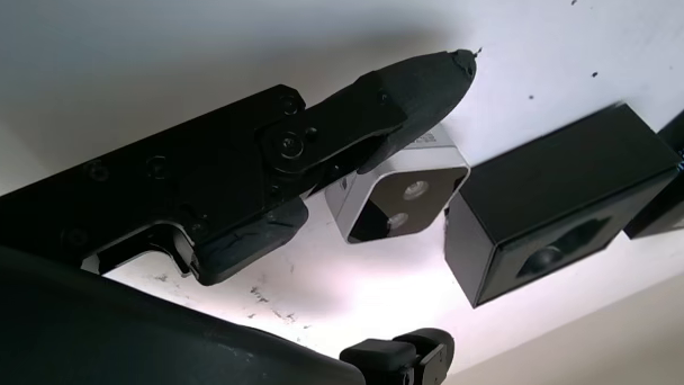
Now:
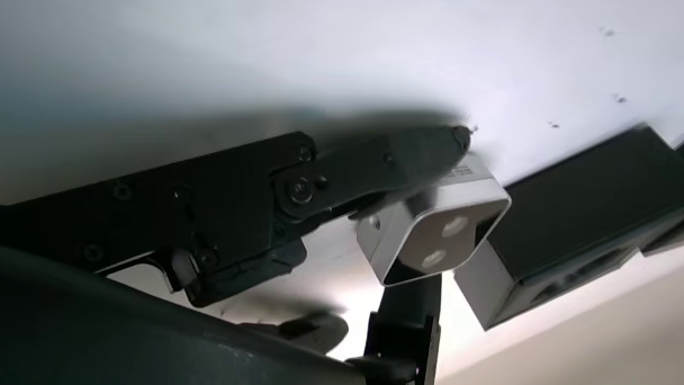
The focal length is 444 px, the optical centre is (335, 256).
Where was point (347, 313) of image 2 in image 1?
[340, 286]
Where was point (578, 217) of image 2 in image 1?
[556, 187]
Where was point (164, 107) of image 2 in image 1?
[162, 56]
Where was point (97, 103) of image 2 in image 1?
[103, 48]
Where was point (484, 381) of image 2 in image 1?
[488, 383]
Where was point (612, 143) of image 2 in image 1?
[591, 119]
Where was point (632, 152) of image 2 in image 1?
[610, 127]
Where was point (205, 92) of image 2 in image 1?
[198, 44]
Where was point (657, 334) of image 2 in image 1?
[665, 340]
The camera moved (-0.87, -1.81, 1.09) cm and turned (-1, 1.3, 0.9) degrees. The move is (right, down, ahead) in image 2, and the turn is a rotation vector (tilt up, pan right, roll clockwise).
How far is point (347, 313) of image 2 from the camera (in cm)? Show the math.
Same point in image 1: (340, 286)
Lens distortion: small
Corrected for the turn = (340, 286) rotated by (1, -1.3, -0.9) degrees = (330, 278)
Disparity in y = 278 - 313 = -35 px
Pixels from centre = 278 - 256 = 22 px
Depth = (focal length * move down - pixels from centre * move ahead) / disparity = (444 * (-1.81) - 22 * 1.09) / (-35) = (-803.64 - 23.98) / (-35) = -827.62 / (-35) = 23.6 cm
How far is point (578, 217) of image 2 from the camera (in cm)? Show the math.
Same point in image 1: (556, 187)
Lens distortion: small
Corrected for the turn = (556, 187) rotated by (1, -1.3, -0.9) degrees = (543, 176)
Disparity in y = 176 - 217 = -41 px
Pixels from centre = 176 - 256 = -80 px
Depth = (focal length * move down - pixels from centre * move ahead) / disparity = (444 * (-1.81) - (-80) * 1.09) / (-41) = (-803.64 - (-87.2)) / (-41) = -716.44 / (-41) = 17.5 cm
